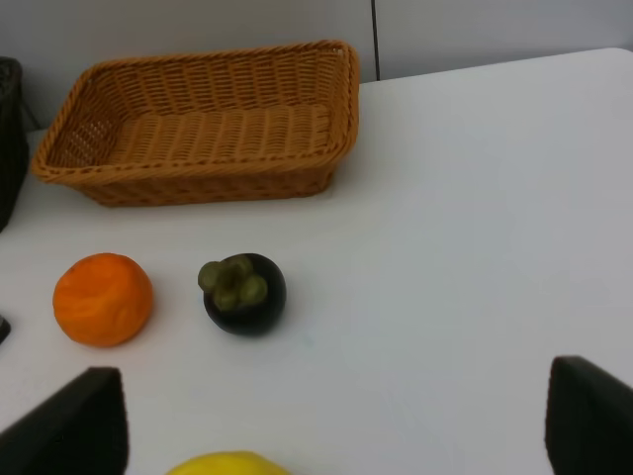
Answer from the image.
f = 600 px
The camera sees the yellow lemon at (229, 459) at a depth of 34.3 centimetres.
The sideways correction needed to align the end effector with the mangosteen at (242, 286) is 4.7 centimetres left.
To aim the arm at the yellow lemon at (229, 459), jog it 4.7 centimetres left and 17.4 centimetres down.
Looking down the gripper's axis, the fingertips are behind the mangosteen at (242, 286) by 28.0 centimetres.
